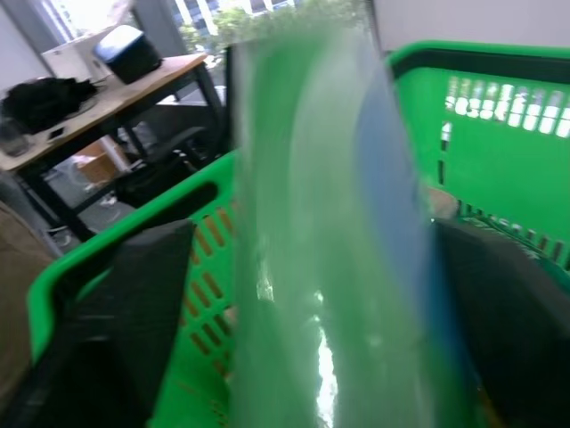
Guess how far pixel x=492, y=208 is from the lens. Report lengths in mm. 309 millimeters.
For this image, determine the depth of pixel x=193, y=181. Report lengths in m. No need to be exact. 0.28 meters.
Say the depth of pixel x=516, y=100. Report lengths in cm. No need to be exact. 26 centimeters.
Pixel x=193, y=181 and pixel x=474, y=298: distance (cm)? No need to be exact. 23 centimeters.
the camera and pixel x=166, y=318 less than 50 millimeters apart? No.
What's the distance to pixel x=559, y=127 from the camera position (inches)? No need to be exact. 9 inches.
